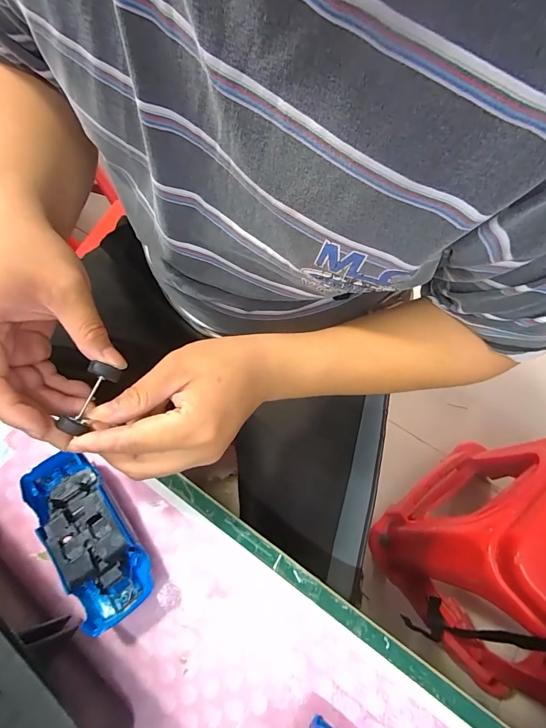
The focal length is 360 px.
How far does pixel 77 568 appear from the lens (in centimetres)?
26.2

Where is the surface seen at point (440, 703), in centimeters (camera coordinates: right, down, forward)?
(12.0, 24.4, 26.0)

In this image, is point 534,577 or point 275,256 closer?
point 275,256

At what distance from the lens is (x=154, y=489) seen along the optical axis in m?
0.313

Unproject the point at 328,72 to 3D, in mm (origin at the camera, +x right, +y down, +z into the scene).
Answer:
(25, -133, 165)

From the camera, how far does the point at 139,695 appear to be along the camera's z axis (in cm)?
26.3

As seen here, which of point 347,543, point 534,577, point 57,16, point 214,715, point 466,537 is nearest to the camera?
point 57,16

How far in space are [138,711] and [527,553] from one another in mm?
485

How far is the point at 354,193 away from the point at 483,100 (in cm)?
6.7

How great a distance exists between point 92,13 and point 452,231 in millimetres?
229

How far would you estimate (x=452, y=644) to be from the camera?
0.734 m

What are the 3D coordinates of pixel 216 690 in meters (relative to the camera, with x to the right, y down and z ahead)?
(-0.041, 0.238, 0.263)

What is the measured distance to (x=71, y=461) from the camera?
12.10 inches

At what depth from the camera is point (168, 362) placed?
9.82 inches

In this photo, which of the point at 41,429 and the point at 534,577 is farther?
the point at 534,577

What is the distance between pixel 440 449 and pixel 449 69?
102.9 cm

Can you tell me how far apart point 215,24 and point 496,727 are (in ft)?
1.524

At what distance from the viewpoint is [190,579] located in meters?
0.290

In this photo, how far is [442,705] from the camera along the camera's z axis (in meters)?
0.259

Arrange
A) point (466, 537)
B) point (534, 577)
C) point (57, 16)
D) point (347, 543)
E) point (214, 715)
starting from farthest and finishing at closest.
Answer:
point (466, 537), point (534, 577), point (347, 543), point (214, 715), point (57, 16)

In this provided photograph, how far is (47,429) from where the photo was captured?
8.69 inches

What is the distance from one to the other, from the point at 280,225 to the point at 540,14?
14.8cm

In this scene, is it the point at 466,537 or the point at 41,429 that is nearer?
the point at 41,429
